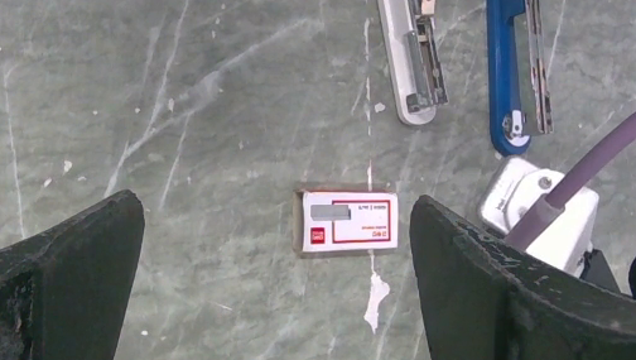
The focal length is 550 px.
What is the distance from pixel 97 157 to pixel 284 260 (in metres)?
0.13

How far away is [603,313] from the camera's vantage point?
74 millimetres

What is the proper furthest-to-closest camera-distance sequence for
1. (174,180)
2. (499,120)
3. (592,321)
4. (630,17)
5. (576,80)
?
(630,17), (576,80), (499,120), (174,180), (592,321)

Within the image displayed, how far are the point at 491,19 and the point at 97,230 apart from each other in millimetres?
387

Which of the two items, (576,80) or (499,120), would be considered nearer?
(499,120)

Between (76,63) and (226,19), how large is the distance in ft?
0.31

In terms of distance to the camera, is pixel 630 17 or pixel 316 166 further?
pixel 630 17

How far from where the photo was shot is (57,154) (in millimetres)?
290

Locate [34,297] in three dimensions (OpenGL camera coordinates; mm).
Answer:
(-46, -19, -87)

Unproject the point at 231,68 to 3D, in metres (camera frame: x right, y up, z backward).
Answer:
(-0.054, 0.070, -0.336)

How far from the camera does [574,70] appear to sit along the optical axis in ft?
1.55

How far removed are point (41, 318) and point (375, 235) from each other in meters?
0.28

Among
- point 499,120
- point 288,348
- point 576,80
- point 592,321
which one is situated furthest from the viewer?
point 576,80

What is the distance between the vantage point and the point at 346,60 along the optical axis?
0.37 m

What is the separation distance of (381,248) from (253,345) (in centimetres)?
10.7

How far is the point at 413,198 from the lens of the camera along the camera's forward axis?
1.288 ft

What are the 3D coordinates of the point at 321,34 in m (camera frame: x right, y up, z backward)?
(0.002, 0.099, -0.364)

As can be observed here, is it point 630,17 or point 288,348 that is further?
point 630,17

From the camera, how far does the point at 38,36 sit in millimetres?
287

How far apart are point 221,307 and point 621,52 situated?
1.395 feet

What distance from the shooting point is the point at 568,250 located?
28.6 cm

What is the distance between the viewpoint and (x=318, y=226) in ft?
1.12

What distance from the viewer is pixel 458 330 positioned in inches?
4.29
